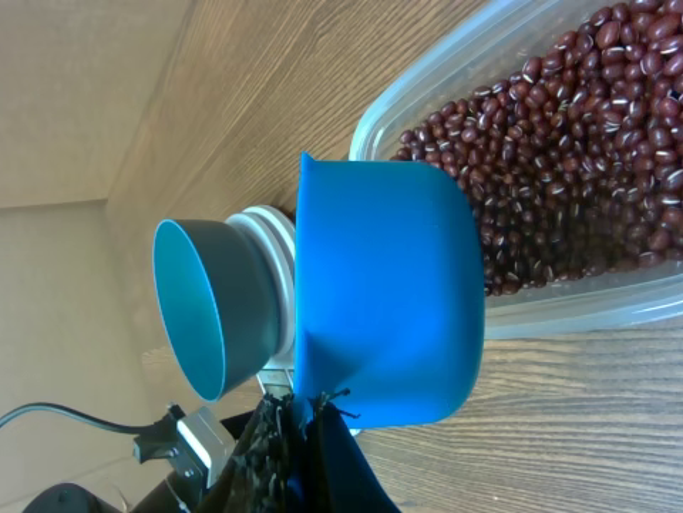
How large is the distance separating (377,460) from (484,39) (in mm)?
335

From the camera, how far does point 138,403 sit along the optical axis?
3.536ft

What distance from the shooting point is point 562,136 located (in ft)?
0.65

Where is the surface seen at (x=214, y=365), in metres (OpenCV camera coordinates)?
(-0.127, 0.108, 0.451)

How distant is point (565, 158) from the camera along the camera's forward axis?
0.20 metres

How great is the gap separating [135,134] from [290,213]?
1.648ft

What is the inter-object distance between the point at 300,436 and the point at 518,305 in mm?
132

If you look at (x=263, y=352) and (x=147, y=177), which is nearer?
(x=263, y=352)

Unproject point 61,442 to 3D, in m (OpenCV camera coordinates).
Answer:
(-0.614, 0.408, 0.966)

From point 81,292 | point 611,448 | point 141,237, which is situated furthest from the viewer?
point 81,292

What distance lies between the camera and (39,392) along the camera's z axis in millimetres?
951

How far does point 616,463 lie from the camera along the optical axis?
23.5 centimetres

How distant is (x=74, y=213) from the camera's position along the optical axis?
3.418 feet

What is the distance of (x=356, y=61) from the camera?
0.32 meters

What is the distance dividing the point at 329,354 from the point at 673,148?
138 mm

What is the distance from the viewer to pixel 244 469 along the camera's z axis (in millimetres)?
64

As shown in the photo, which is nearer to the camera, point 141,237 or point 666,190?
point 666,190
